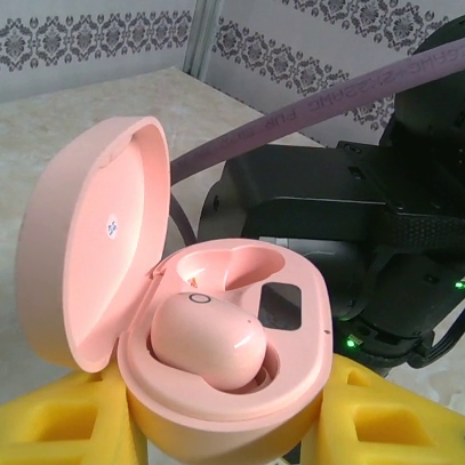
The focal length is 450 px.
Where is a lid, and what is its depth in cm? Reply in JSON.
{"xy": [95, 222], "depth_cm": 9.0}
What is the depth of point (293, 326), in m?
0.087
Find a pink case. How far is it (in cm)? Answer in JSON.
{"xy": [93, 279], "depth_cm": 8.9}
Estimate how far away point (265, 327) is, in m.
0.086
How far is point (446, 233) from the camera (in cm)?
15.9
